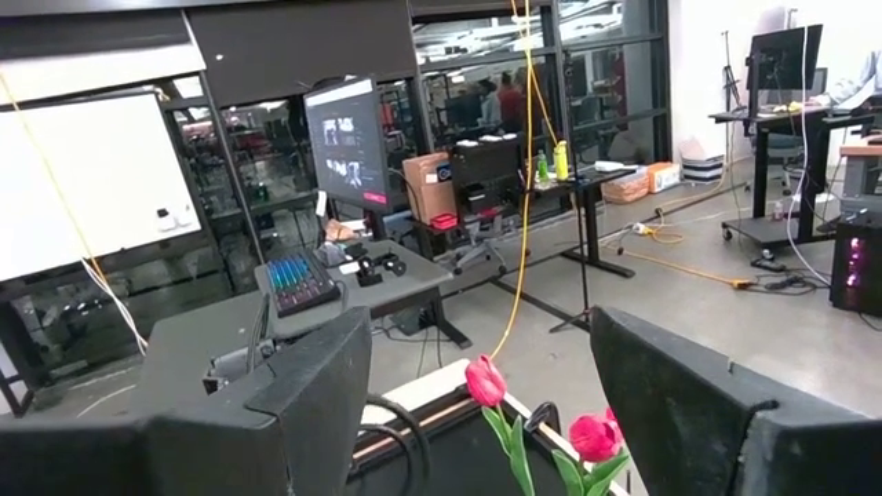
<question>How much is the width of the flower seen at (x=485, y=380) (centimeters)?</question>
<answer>approx. 3.6 cm</answer>
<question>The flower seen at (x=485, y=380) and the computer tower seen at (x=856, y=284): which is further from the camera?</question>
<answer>the computer tower</answer>
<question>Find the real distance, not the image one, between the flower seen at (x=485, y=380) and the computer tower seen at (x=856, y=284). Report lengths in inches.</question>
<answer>approx. 114.4 in</answer>
